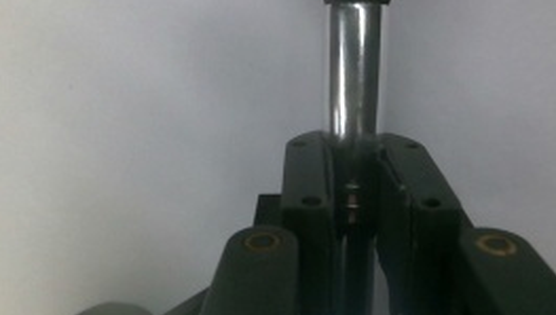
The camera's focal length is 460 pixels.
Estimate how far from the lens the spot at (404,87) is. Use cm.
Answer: 11.6
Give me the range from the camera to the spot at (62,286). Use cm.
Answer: 14.5
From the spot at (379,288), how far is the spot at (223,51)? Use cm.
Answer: 7.2
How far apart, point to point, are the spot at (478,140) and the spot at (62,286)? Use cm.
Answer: 12.8
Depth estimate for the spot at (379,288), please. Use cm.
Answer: 11.0
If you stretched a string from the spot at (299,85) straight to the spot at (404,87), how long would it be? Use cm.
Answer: 2.7
